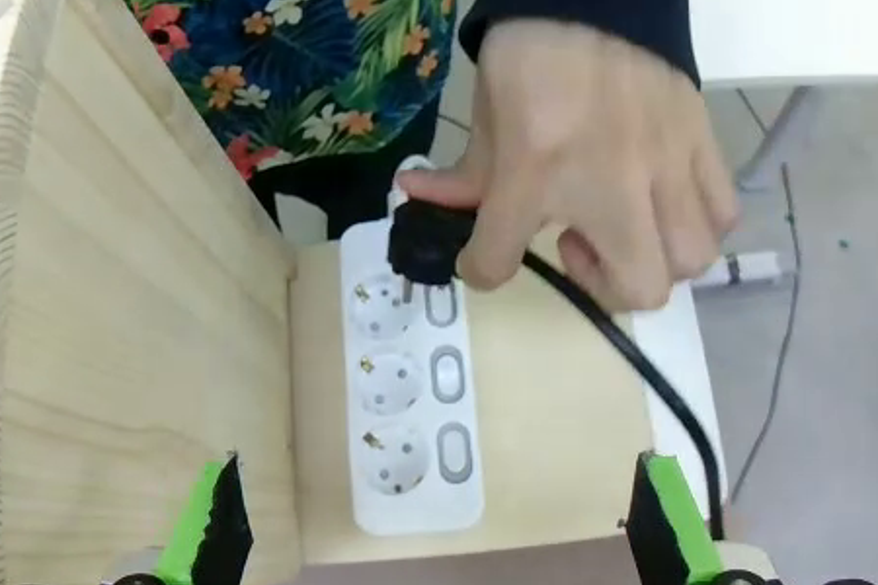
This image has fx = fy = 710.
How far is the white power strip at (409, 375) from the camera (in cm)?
38.1
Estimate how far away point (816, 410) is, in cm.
126.9
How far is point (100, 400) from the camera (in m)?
0.188
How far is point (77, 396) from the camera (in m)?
0.175
